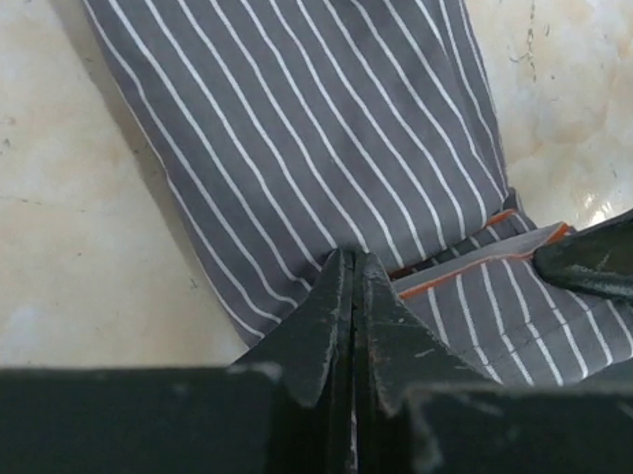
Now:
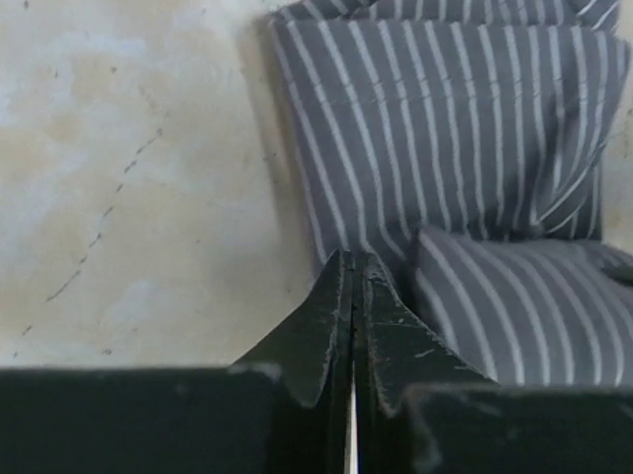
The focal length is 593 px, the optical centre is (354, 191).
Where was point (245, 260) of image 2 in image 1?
[138, 263]
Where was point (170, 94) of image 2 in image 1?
[8, 99]
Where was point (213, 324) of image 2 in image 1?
[118, 338]
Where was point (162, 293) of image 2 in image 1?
[50, 316]
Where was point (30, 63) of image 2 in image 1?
out of view
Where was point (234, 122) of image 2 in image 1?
[91, 117]
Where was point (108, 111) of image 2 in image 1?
out of view
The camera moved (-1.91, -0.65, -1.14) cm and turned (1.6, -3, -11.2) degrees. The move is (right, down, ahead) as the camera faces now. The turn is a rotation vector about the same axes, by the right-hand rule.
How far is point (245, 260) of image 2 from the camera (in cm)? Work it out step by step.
Match in image 1: (138, 263)
Lens distortion: small
With the camera's turn undone = (138, 263) rotated by (-1.6, 3, 11.2) degrees = (161, 239)
Disparity in x = 161 − 245 = -84 px
Pixels from centre = 161 − 354 = -193 px
Depth = (focal length × move right − pixels from centre × move ahead) / disparity = (593 × (-1.91) − (-193) × (-1.14)) / (-84) = (-1132.63 − 220.02) / (-84) = -1352.65 / (-84) = 16.1 cm
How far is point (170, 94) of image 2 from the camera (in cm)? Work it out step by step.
Match in image 1: (8, 99)
Lens distortion: small
With the camera's turn undone = (8, 99) rotated by (-1.6, 3, 11.2) degrees = (72, 58)
Disparity in x = 72 − 170 = -98 px
Pixels from centre = 72 − 354 = -282 px
Depth = (focal length × move right − pixels from centre × move ahead) / disparity = (593 × (-1.91) − (-282) × (-1.14)) / (-98) = (-1132.63 − 321.48) / (-98) = -1454.11 / (-98) = 14.8 cm
